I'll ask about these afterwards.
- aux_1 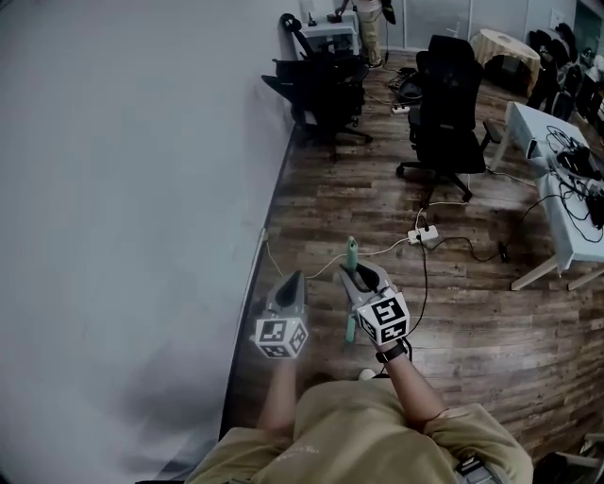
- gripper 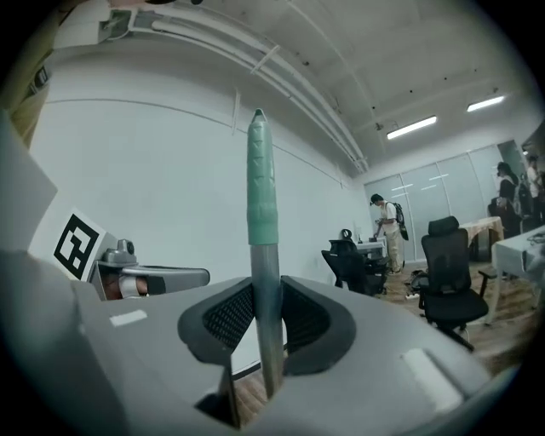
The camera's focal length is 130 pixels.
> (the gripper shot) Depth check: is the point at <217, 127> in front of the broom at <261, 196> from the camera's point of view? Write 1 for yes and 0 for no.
0
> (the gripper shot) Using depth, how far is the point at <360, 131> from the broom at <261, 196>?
406.1cm
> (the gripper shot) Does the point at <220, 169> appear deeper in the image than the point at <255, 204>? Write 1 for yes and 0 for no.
1
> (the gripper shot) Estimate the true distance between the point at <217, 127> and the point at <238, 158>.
34.4cm
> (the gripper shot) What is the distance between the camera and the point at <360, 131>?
260.6cm
